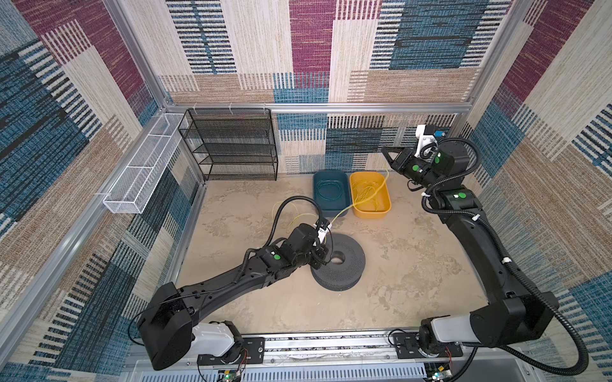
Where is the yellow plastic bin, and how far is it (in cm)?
(370, 192), 113.1 cm
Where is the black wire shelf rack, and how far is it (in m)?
(225, 144), 1.122 m
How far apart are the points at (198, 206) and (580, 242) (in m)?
1.307
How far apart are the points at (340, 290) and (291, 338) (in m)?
0.225
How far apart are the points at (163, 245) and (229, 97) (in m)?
0.630
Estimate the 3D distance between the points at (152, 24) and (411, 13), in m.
0.809
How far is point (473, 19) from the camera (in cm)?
77.6
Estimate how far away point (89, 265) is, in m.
0.621
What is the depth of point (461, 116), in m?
1.010
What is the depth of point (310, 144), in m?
1.147
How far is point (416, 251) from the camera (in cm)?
96.6
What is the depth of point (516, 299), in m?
0.401
